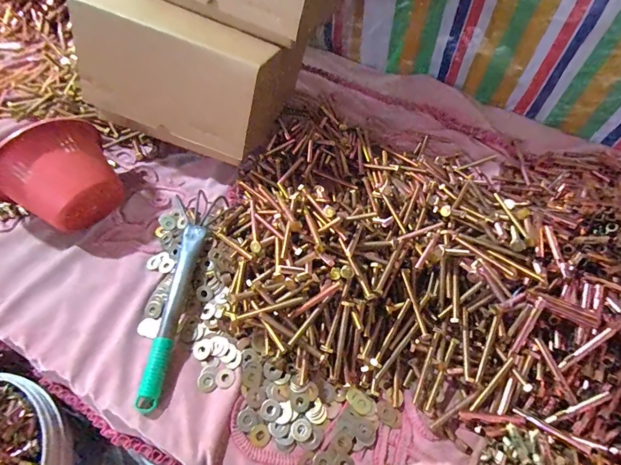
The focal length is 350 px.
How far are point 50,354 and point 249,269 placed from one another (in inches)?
11.45

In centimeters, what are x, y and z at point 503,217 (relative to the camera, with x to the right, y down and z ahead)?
(31.5, -2.4, 56.7)

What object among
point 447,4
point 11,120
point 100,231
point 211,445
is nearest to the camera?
point 211,445

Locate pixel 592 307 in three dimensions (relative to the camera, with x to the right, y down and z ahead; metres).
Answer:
(0.384, 0.103, 0.473)

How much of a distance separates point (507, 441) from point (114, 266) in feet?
2.003

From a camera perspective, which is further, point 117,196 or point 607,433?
point 117,196

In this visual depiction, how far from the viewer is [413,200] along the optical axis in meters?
0.604

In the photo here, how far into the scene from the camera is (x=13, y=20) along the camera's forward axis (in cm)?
96.9

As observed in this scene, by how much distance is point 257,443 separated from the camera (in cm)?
42.4

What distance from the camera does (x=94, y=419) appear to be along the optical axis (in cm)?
49.9

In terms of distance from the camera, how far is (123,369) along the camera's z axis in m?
0.463

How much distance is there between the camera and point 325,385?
0.467m

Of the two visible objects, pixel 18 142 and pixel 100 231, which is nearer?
pixel 18 142

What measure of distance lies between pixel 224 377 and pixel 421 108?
0.773 meters

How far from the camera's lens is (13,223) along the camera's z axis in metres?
0.580

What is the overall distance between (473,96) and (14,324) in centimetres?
110.0

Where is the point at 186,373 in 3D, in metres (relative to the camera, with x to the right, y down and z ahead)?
(-0.165, 0.187, 0.462)

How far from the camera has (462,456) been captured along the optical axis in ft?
1.416

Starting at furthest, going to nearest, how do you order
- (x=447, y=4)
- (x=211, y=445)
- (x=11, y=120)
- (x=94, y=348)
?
(x=447, y=4) → (x=11, y=120) → (x=94, y=348) → (x=211, y=445)

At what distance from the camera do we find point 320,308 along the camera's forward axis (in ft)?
1.546

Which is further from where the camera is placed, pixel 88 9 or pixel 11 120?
pixel 11 120

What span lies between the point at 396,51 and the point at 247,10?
50.8cm

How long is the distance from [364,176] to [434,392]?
40.6 cm
